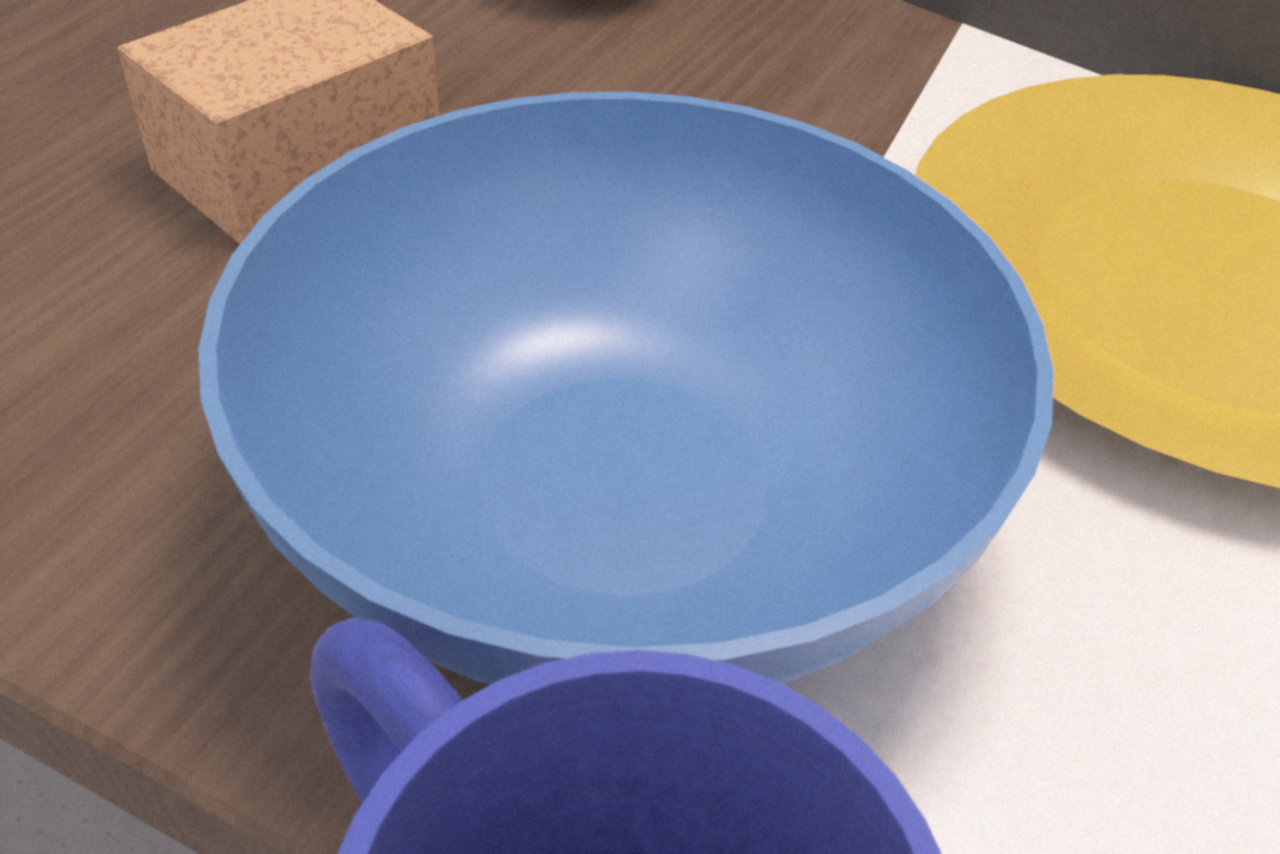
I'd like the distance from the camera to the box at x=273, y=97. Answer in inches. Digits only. 12.2
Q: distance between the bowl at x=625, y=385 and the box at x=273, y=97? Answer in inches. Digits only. 4.5
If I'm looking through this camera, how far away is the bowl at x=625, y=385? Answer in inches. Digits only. 11.5
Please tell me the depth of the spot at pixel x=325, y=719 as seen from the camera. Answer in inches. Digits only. 7.3
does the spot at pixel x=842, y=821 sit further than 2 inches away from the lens Yes.
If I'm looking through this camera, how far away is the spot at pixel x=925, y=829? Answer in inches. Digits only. 5.4
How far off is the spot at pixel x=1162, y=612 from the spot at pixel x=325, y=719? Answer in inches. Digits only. 6.7
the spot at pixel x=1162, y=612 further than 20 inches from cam No.
